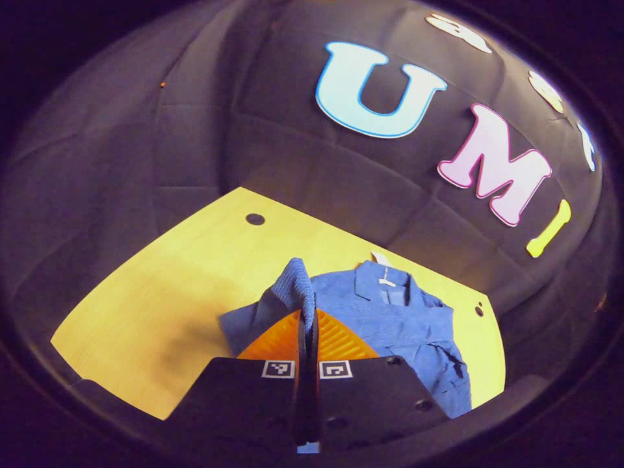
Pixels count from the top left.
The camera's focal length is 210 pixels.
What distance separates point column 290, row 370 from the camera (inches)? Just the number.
2.6
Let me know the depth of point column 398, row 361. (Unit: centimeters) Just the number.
6.7
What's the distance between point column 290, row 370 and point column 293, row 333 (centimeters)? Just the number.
3.8
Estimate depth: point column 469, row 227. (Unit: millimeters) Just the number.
510
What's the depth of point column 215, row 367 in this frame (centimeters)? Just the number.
6.1
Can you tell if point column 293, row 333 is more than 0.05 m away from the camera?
yes
